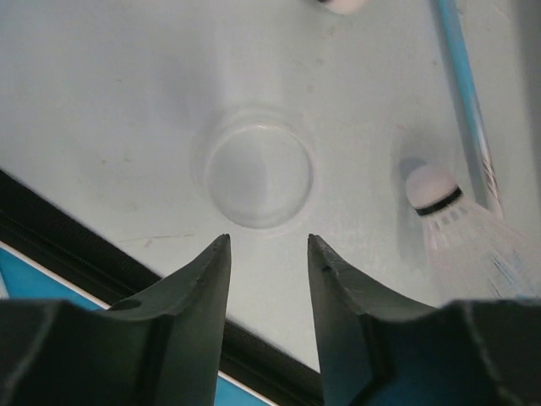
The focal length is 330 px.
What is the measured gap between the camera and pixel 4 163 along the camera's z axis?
0.176 meters

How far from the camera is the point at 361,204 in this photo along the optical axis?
201 mm

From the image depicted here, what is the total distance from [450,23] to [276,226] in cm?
14.6

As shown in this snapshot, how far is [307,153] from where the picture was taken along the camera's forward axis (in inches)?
7.47

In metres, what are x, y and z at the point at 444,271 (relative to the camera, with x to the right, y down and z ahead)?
(0.113, 0.044, 0.218)

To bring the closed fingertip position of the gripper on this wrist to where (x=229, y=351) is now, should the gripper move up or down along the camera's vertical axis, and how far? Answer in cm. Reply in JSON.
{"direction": "down", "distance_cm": 7.7}

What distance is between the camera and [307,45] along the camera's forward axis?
17.4cm

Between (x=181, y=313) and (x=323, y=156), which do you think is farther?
(x=323, y=156)

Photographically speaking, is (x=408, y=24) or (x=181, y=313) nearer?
(x=181, y=313)

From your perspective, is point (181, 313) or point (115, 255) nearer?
point (181, 313)

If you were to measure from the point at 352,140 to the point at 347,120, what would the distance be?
0.039ft

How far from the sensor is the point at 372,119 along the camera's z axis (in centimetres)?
18.8

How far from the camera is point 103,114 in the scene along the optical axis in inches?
6.84

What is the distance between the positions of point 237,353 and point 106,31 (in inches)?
7.84

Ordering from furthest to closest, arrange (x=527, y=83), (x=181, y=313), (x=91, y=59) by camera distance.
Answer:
(x=527, y=83)
(x=91, y=59)
(x=181, y=313)

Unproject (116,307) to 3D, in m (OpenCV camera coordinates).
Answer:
(-0.036, 0.023, 0.074)

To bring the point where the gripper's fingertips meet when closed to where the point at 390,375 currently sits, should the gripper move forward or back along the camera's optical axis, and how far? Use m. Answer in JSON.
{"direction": "back", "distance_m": 0.096}

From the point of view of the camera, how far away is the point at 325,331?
0.313ft

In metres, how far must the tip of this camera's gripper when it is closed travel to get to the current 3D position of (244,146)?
0.064

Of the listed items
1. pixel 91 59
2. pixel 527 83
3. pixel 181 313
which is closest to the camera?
pixel 181 313

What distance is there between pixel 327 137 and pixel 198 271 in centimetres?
11.8

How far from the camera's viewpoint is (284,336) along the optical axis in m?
0.221

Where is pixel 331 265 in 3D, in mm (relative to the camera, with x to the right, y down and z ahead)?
(19, 19, 106)

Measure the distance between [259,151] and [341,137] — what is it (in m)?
0.047

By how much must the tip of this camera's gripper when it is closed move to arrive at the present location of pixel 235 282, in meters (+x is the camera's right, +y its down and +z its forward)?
(-0.022, 0.030, 0.058)

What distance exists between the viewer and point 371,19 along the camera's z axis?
0.173 m
